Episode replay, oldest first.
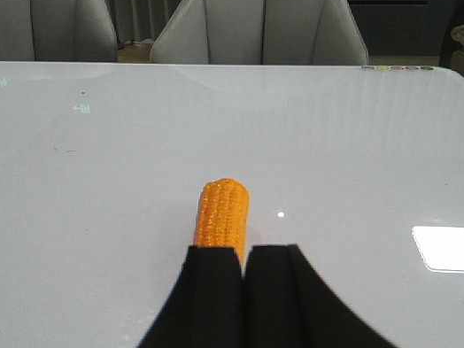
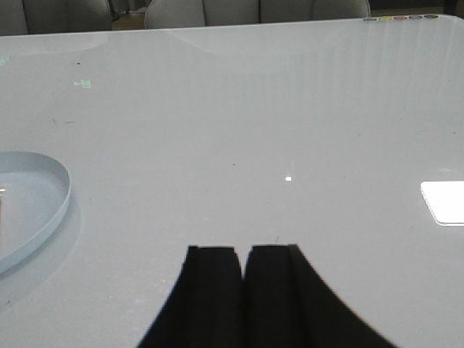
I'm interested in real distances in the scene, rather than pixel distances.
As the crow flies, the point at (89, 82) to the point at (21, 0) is 672 mm.
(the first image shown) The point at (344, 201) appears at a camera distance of 449 mm.
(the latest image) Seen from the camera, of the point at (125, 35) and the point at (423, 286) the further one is the point at (125, 35).
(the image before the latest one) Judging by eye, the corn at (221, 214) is 361 mm from the camera.
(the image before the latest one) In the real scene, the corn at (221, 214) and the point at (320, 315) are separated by 281 mm, point to point.
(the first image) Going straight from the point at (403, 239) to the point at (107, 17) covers 939 mm.
